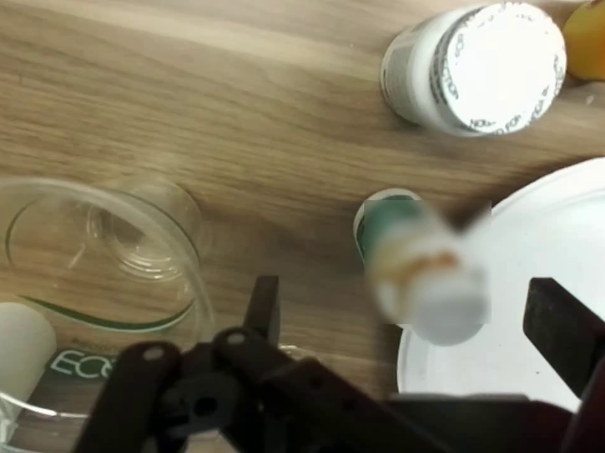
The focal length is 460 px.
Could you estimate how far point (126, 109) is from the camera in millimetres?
224

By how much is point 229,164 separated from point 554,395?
23.8cm

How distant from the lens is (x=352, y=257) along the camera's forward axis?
250 millimetres

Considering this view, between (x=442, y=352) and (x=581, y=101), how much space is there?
0.152m

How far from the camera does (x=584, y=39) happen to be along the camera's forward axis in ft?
0.646

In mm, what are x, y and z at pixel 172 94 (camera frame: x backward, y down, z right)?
(-222, -63, -62)

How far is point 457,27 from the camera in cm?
13.9

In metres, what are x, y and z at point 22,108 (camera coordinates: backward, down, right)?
(-0.223, -0.056, -0.132)

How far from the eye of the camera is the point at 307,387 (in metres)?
0.090

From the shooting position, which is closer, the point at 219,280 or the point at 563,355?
the point at 563,355

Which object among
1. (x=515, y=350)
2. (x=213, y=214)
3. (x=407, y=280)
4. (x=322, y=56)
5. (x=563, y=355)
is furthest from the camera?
(x=515, y=350)

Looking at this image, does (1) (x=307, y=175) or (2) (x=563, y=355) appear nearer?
(2) (x=563, y=355)

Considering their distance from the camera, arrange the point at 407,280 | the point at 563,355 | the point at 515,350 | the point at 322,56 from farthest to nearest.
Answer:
the point at 515,350, the point at 322,56, the point at 407,280, the point at 563,355

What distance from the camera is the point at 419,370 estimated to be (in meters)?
0.259

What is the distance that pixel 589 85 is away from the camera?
22.6cm

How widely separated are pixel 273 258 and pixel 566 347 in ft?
0.493

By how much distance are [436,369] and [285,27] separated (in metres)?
0.202

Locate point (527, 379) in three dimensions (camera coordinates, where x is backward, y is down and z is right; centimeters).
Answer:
(-27.5, 9.3, 13.6)

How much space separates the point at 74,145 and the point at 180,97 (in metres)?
0.058

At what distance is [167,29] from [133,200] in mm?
83

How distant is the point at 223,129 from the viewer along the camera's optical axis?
22.8cm

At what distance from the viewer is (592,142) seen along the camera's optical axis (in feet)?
0.768

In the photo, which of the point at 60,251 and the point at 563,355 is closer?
the point at 563,355
